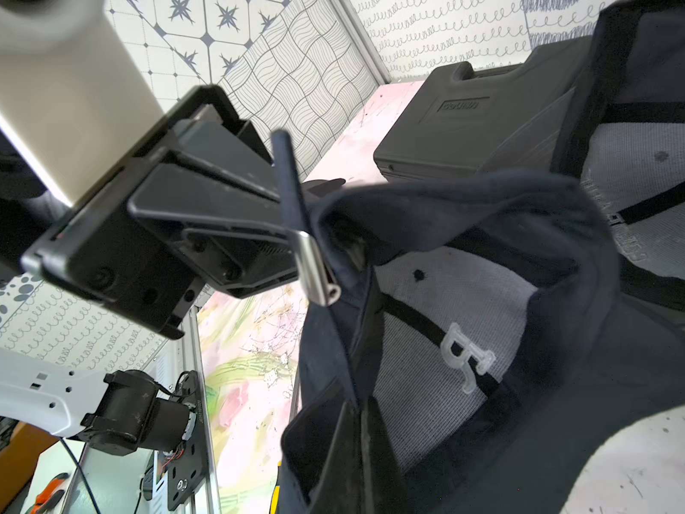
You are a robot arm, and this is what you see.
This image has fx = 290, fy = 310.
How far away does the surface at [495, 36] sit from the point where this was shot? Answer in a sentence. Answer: The camera sees the surface at [495, 36] at a depth of 17.9 inches.
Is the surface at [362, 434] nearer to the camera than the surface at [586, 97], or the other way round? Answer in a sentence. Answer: Of the surface at [586, 97] and the surface at [362, 434], nearest the camera position is the surface at [362, 434].
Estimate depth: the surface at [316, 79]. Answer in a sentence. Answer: Relative to the camera, the surface at [316, 79] sits at a depth of 27.0 inches.
